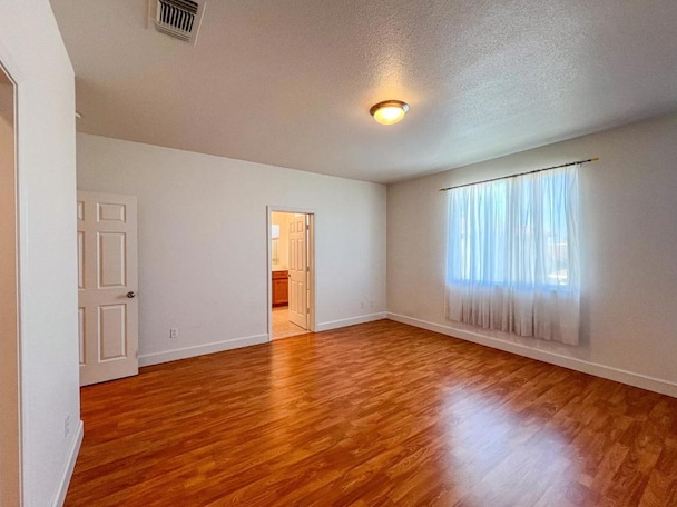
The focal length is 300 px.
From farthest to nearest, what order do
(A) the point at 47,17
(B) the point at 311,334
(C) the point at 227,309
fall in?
1. (B) the point at 311,334
2. (C) the point at 227,309
3. (A) the point at 47,17

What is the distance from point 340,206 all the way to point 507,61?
3.44m

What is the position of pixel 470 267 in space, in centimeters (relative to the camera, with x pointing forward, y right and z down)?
(441, 193, 20)

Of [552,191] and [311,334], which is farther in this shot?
[311,334]

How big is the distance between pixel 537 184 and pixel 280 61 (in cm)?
331

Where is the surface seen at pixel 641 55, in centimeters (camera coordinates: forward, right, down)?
(193, 195, -128)

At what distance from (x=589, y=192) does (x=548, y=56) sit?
6.74ft

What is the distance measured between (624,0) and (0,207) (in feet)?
9.66

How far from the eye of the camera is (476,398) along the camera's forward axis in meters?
2.80

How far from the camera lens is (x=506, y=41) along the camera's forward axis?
5.90 feet

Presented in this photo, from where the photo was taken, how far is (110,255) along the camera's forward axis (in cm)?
308

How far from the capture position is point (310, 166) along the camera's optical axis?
4480mm

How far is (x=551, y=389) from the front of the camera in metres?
2.99

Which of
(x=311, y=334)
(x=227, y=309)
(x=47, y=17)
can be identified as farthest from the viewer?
(x=311, y=334)

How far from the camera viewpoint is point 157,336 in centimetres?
358

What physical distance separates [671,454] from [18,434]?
3.65 metres

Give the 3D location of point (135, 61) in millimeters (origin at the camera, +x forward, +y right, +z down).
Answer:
(1952, -1368, -1293)

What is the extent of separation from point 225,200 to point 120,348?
2.11m

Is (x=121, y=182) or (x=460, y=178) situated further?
(x=460, y=178)

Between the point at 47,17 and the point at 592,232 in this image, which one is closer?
the point at 47,17

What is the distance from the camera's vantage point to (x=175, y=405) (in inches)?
104

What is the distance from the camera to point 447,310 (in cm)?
477

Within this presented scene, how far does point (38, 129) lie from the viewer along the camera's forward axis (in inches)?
52.0
